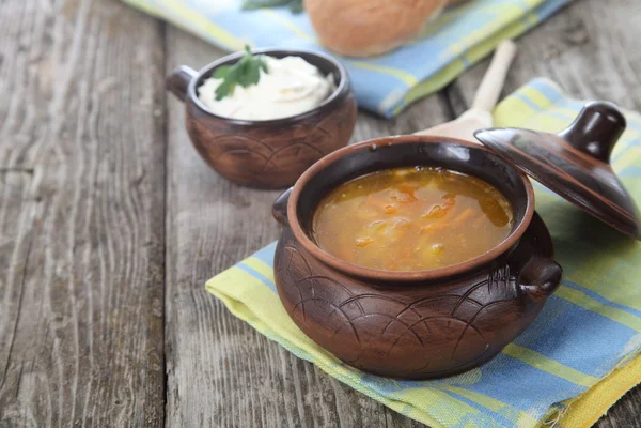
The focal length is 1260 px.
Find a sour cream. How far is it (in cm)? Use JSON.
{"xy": [271, 91], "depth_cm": 82.7}
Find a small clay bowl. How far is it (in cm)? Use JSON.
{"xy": [412, 299], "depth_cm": 62.0}
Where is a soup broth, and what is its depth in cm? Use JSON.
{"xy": [411, 218], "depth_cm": 67.3}
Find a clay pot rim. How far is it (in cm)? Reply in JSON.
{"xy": [403, 274], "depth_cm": 60.6}
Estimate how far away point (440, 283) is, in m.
0.618
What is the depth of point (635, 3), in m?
1.104
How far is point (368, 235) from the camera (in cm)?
66.1
